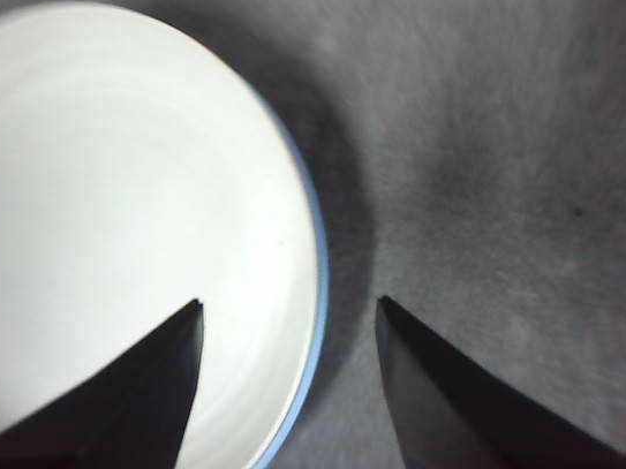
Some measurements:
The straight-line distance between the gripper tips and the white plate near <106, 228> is 13 cm.
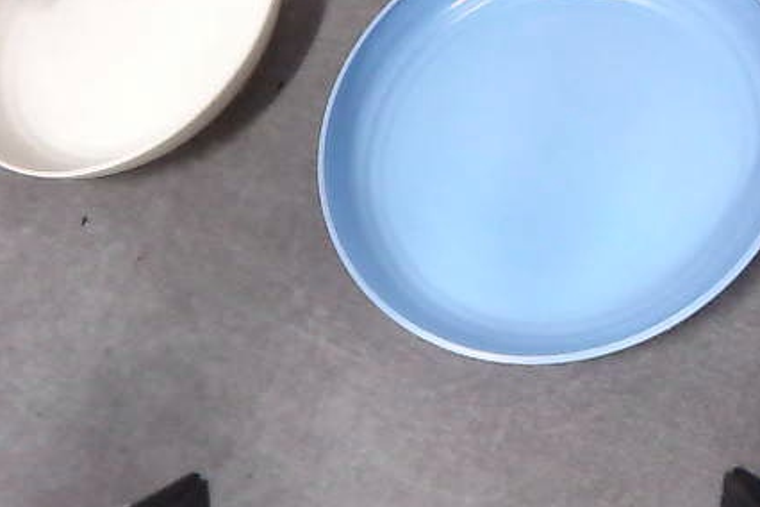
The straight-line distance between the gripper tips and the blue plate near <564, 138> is 25 cm.
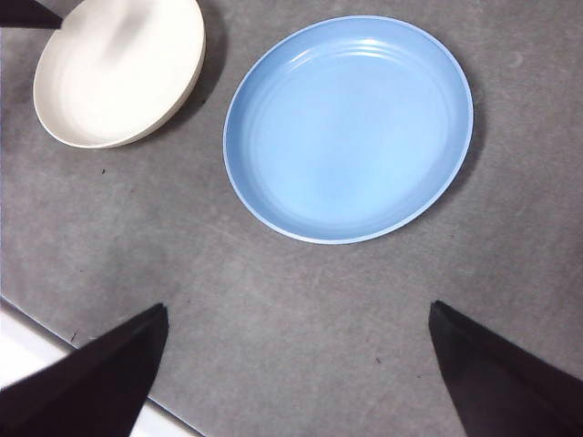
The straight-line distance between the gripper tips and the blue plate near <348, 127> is 25 cm.
